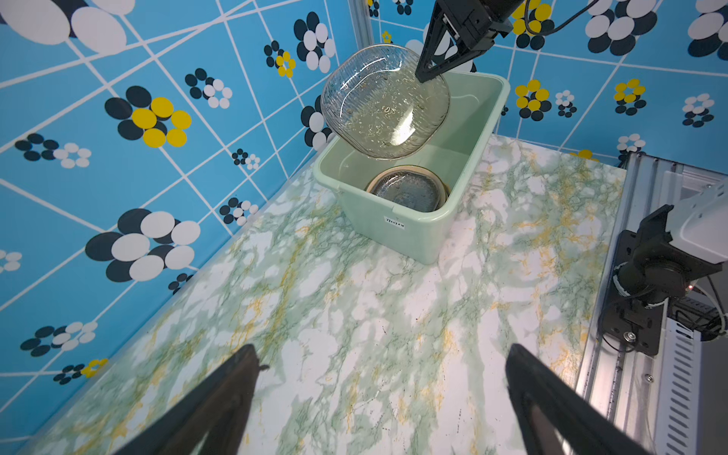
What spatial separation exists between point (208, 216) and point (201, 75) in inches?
11.28

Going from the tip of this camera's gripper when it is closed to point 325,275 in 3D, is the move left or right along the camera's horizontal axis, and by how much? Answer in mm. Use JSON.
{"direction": "left", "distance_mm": 115}

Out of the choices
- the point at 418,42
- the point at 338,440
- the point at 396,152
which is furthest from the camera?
the point at 418,42

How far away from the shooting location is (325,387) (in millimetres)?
423

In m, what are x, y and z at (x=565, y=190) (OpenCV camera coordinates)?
(0.405, -0.041, 0.557)

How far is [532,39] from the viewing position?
1.803 ft

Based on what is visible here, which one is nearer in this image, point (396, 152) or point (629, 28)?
point (396, 152)

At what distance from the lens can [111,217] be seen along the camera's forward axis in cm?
46.2

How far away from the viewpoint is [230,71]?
534 millimetres

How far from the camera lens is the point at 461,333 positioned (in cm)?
43.5

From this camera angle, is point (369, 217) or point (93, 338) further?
point (93, 338)

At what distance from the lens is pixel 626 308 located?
39.9 centimetres

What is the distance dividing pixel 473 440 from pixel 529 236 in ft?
1.11

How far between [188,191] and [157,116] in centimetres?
14.8

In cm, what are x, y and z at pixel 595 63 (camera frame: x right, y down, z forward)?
(43.7, -28.0, 51.6)

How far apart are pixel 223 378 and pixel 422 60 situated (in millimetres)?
330

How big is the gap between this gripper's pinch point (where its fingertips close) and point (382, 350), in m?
0.39

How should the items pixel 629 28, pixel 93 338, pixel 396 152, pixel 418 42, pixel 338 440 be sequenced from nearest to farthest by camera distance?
pixel 396 152, pixel 338 440, pixel 629 28, pixel 93 338, pixel 418 42

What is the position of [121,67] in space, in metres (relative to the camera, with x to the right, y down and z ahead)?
(-0.415, -0.214, 0.407)

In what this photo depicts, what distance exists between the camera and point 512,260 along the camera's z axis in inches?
19.32

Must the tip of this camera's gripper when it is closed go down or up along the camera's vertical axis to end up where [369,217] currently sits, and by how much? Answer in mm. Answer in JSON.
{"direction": "up", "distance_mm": 40}

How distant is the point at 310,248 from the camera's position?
1.908 ft

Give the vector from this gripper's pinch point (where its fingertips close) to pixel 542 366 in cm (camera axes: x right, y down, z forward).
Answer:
(5.2, -0.5, -1.3)

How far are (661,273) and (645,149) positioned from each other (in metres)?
0.37

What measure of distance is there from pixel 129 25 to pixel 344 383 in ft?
2.08

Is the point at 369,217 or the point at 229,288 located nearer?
the point at 369,217

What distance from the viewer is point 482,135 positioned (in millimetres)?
416
